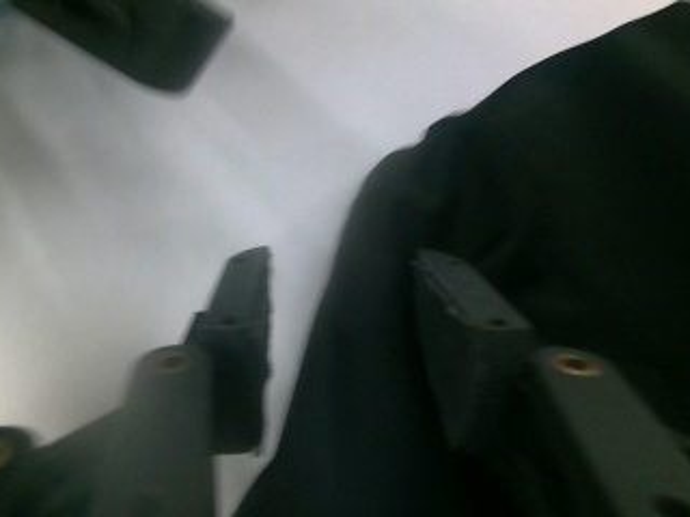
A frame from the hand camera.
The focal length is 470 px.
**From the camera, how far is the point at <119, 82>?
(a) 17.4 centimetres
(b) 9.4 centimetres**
a

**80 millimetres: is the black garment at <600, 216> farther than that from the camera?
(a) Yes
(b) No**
a

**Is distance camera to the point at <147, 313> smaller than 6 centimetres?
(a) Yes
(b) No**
b

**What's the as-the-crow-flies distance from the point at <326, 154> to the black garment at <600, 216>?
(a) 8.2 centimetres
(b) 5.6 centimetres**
a

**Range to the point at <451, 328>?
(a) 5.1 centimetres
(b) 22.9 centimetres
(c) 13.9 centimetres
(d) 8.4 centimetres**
d

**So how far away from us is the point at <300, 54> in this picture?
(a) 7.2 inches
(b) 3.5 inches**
a

